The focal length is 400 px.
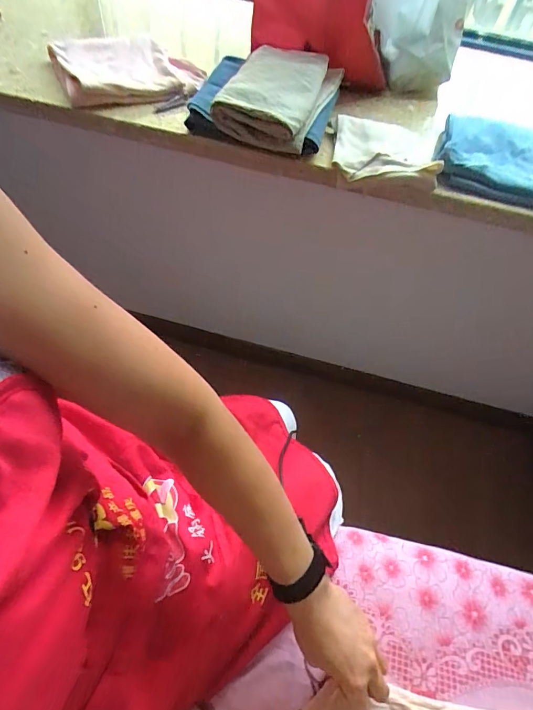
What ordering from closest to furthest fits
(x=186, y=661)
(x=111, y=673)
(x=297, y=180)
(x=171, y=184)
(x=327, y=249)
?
(x=111, y=673) < (x=186, y=661) < (x=297, y=180) < (x=171, y=184) < (x=327, y=249)

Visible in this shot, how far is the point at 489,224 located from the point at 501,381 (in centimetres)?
55.9

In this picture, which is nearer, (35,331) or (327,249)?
(35,331)

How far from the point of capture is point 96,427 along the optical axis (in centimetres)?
49.0

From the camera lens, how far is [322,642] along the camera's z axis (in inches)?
16.18

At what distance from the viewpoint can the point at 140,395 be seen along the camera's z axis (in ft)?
1.088

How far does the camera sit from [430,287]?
933 mm

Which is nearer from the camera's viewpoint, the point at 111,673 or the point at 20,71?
the point at 111,673

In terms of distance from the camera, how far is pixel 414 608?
1.666 feet

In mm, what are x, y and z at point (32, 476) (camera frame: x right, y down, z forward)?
(-133, 69, 227)

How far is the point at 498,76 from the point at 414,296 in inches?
18.15

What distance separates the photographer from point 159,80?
2.379 ft

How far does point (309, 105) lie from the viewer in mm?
680

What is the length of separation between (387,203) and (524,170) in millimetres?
222

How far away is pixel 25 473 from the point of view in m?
0.222

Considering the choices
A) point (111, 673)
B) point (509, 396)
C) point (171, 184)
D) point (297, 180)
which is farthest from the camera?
point (509, 396)

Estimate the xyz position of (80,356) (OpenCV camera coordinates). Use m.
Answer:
(-0.142, 0.001, 0.304)

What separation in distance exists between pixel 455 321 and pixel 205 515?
31.92 inches

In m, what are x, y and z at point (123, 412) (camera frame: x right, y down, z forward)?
(-0.120, 0.049, 0.336)

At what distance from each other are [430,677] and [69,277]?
0.580 metres

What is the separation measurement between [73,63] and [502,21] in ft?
3.667

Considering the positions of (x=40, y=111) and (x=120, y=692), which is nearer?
(x=120, y=692)

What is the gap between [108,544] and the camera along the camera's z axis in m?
0.382
